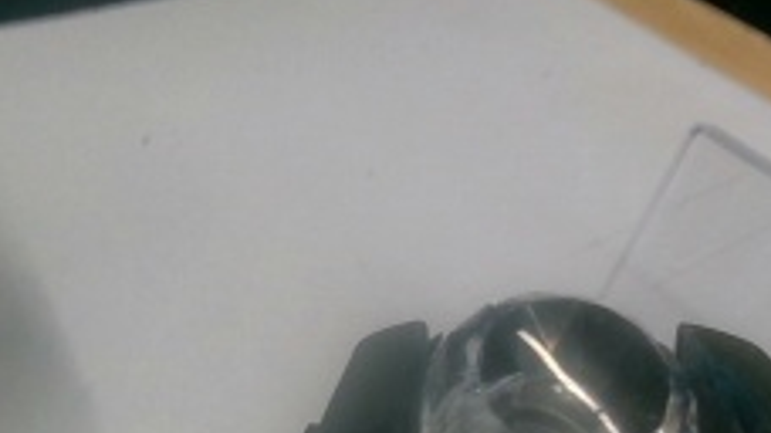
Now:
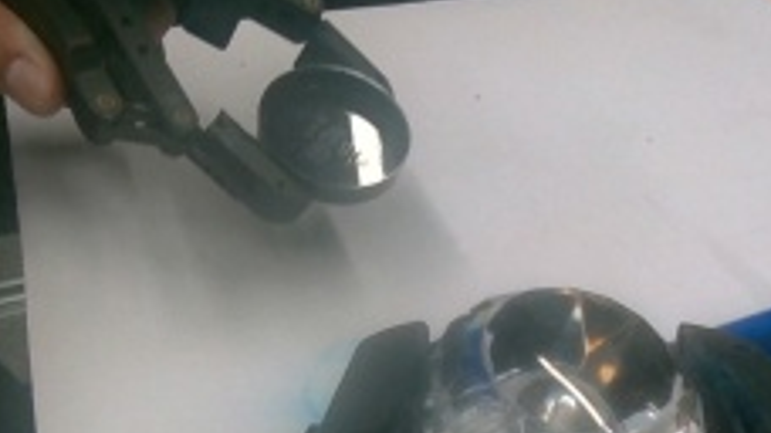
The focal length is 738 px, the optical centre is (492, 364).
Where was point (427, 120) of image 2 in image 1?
[66, 184]
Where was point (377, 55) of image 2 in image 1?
[16, 90]
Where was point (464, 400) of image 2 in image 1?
moved
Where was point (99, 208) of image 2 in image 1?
out of view
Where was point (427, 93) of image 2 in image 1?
[77, 141]
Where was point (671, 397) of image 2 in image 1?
moved
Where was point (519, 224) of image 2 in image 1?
[174, 327]
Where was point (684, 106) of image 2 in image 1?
[422, 120]
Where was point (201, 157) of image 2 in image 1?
out of view
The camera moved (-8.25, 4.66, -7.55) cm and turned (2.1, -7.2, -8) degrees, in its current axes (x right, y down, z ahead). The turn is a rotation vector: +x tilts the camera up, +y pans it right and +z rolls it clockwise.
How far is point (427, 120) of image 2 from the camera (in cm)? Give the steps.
Same point in image 1: (66, 184)
Lens distortion: small
Corrected for the turn = (66, 184) rotated by (-2.1, 7.2, 8) degrees = (209, 175)
Disparity in x = 209 - 427 = -218 px
Pixels from centre = 209 - 492 = -283 px
Depth = (focal length · move right - pixels from centre · move ahead) / disparity = (738 · (-8.25) - (-283) · (-7.55)) / (-218) = (-6088.5 - 2136.65) / (-218) = -8225.15 / (-218) = 37.7 cm
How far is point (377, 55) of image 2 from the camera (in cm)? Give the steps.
Same point in image 1: (16, 90)
Lens distortion: small
Corrected for the turn = (16, 90) rotated by (-2.1, 7.2, 8) degrees = (180, 85)
Disparity in x = 180 - 377 = -197 px
Pixels from centre = 180 - 492 = -312 px
Depth = (focal length · move right - pixels from centre · move ahead) / disparity = (738 · (-8.25) - (-312) · (-7.55)) / (-197) = (-6088.5 - 2355.6) / (-197) = -8444.1 / (-197) = 42.9 cm
